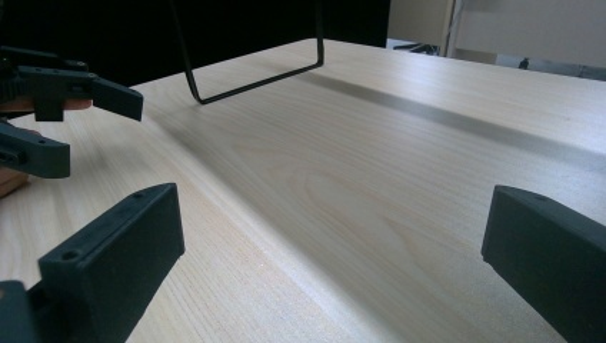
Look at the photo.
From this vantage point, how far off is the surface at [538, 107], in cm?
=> 26.2 cm.
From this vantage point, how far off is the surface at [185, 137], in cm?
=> 27.3 cm.
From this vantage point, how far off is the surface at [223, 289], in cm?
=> 14.7 cm.
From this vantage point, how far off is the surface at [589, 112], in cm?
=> 24.8 cm.
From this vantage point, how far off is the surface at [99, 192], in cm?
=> 21.8 cm.
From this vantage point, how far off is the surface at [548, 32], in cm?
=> 116.6 cm.
